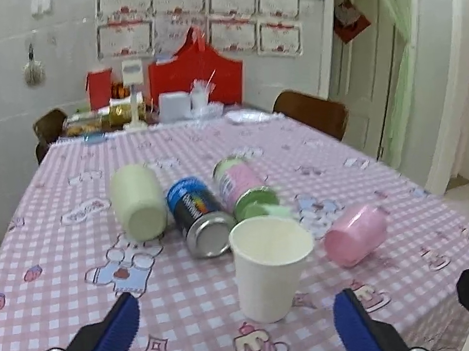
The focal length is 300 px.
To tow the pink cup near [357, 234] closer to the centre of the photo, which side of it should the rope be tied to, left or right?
Left
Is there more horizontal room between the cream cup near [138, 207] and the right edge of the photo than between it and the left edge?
Yes
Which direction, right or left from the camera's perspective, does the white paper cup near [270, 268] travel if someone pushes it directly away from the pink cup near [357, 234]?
Left
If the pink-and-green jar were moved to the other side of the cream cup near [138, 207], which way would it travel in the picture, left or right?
Left
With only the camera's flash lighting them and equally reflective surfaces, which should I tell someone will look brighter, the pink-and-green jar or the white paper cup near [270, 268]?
The white paper cup
